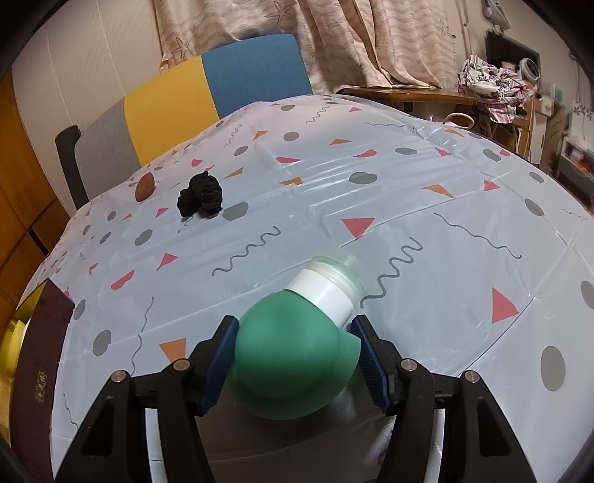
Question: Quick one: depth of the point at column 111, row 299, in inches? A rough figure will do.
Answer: It's about 7 inches away.

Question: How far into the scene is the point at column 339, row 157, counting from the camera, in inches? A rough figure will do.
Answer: It's roughly 11 inches from the lens.

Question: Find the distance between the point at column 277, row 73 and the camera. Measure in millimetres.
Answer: Close to 659 millimetres.

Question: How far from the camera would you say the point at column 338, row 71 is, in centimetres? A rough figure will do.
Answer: About 78 centimetres from the camera.

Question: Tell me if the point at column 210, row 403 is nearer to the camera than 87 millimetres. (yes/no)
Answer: Yes

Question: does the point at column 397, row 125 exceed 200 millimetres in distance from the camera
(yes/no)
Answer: Yes

